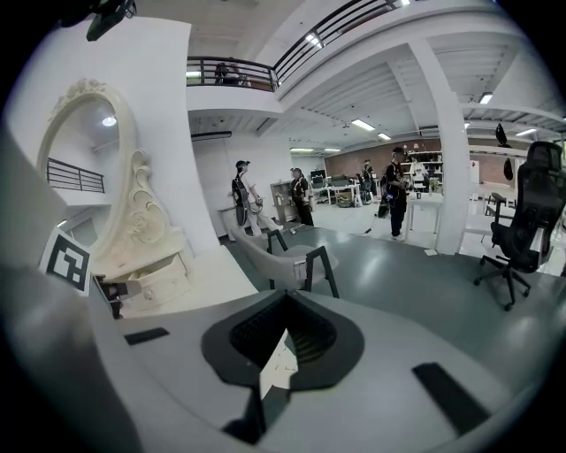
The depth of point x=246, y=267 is five feet.
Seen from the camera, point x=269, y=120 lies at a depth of eight feet.
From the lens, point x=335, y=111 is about eight feet away.
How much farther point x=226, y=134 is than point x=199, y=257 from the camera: six feet.
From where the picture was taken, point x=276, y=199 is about twelve feet away.
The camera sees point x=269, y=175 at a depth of eleven feet.
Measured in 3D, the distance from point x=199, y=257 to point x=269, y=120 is eleven feet.
